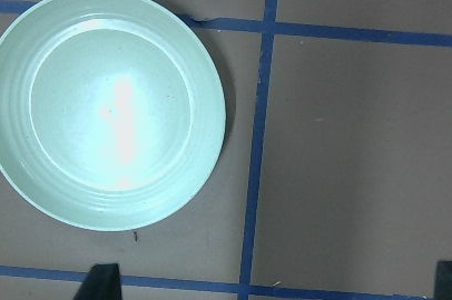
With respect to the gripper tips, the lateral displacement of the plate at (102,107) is 13.3 centimeters left.
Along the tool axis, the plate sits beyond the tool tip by 28.6 centimeters.
